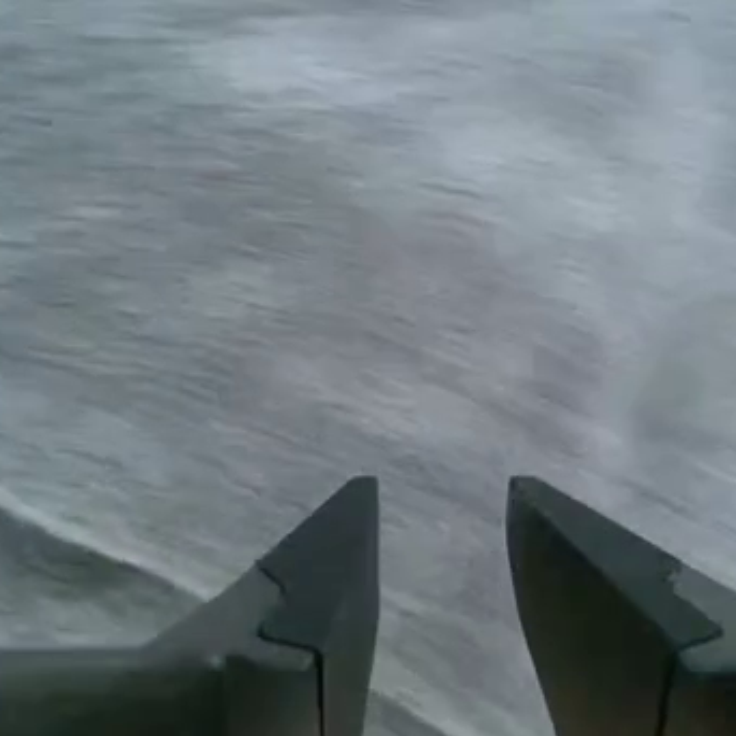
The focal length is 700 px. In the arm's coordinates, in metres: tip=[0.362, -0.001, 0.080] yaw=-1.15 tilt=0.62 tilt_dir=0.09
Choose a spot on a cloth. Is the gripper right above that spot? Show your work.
Cloth: pixel (158, 259)
Spot straight below the gripper: (365, 532)
Gap right in the image ≈ -0.054 m
Gap up in the image ≈ 0.067 m
Image right, in the arm's axes = (cos(yaw), sin(yaw)) = (cos(-1.15), sin(-1.15)) = (0.408, -0.913)
Image up, in the arm's axes = (-sin(yaw), cos(yaw)) = (0.913, 0.408)
Move = gap right * image right + gap up * image up = -0.054 * (0.408, -0.913) + 0.067 * (0.913, 0.408) = (0.039, 0.077) m
Target = tip + move = (0.362, -0.001) + (0.039, 0.077) = (0.401, 0.076) m
Length of the move = sqrt(0.039^2 + 0.077^2) = 0.086 m
Lined up (within 0.02 m)? 0.086 >= 0.02, so no
